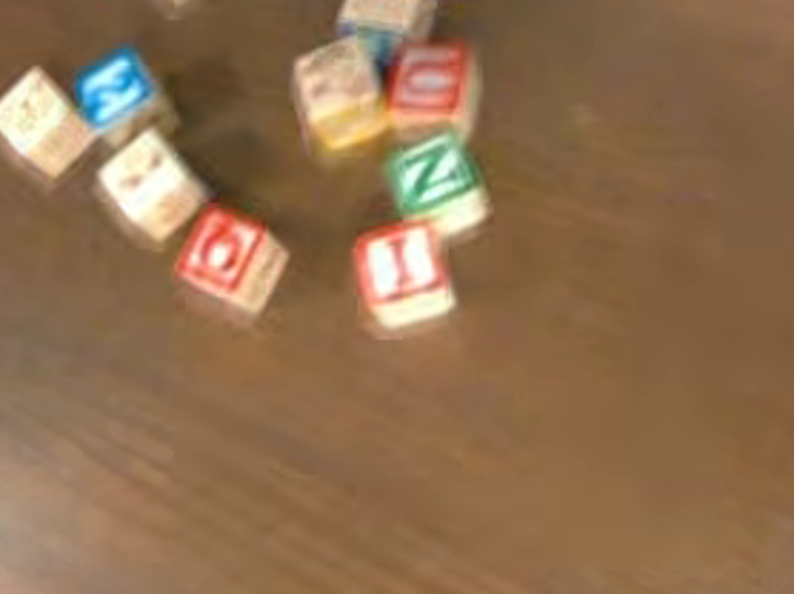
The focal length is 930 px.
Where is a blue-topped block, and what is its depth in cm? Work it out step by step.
Pixel: (112, 89)
Endpoints: (80, 109), (146, 70)
Apparent span = sqrt((146 - 80)^2 + (109 - 70)^2) = 77 px
True span ≈ 3.4 cm
Distance from the camera = focal length * true span / apparent span = 930 * 3.4 / 77 = 41.1 cm
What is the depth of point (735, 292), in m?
0.354
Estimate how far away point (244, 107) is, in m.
0.426
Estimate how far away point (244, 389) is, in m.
0.395
